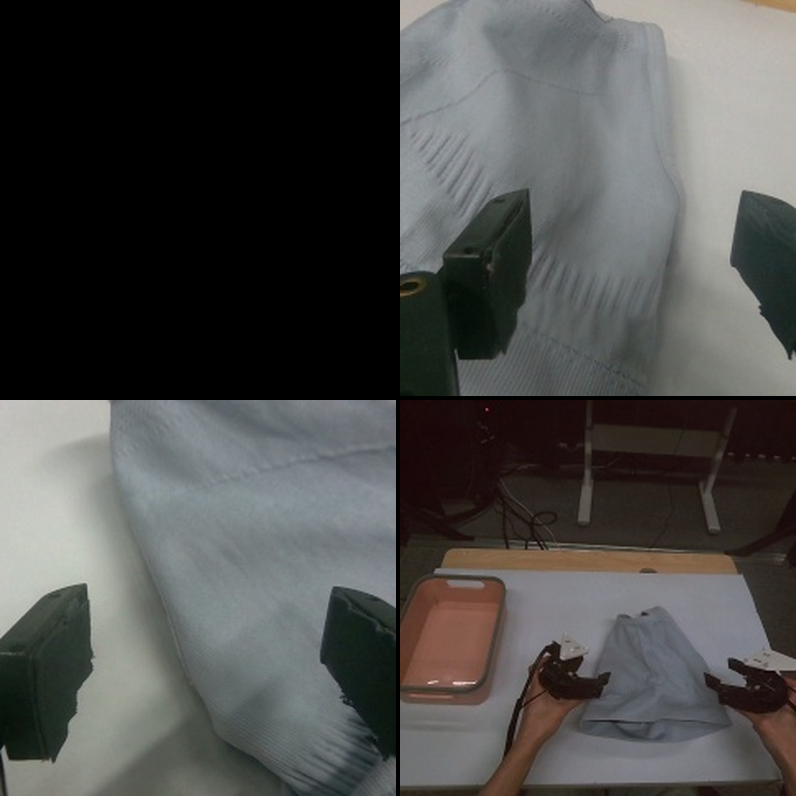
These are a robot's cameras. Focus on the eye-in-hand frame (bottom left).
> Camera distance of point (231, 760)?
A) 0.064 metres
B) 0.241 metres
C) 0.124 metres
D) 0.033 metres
C
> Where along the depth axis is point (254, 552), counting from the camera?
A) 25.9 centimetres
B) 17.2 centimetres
B
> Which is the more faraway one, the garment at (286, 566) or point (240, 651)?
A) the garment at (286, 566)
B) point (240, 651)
A
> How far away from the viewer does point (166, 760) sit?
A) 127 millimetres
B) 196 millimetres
A
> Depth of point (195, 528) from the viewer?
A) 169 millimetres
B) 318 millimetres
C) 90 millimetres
A
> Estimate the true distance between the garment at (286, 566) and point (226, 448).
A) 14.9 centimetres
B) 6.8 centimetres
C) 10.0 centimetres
B
